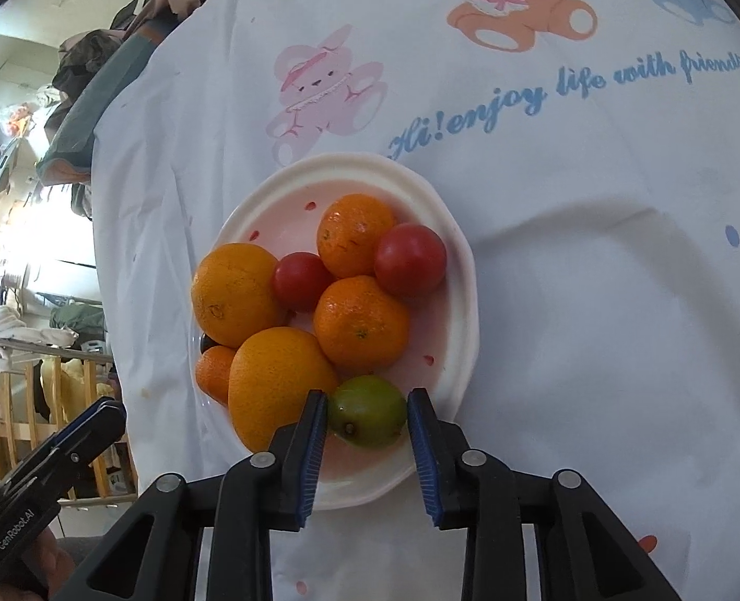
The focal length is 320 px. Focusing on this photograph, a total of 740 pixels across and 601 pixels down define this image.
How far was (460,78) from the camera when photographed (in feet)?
0.49

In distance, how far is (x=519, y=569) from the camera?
0.129 feet

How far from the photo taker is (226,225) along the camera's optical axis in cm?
21.2

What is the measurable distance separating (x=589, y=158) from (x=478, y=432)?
131mm

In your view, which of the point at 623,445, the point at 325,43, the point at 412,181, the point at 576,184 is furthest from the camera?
the point at 325,43

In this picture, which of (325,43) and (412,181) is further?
(325,43)

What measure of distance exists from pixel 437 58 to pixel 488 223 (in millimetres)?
123

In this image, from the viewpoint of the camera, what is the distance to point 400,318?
134 mm

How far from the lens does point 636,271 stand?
9.6 centimetres

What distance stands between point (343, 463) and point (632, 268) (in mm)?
161

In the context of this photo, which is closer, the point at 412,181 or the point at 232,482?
the point at 232,482

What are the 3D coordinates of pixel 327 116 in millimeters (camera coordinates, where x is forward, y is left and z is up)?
(206, 30, 134)

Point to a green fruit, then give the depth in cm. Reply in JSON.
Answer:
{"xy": [367, 412], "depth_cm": 10.9}

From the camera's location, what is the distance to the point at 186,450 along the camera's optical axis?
0.689 ft

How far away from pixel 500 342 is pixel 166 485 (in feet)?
0.42

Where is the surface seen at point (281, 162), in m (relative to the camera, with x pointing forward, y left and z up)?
(0.224, 0.067, 0.106)

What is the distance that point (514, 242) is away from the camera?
0.13 m

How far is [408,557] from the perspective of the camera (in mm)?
124
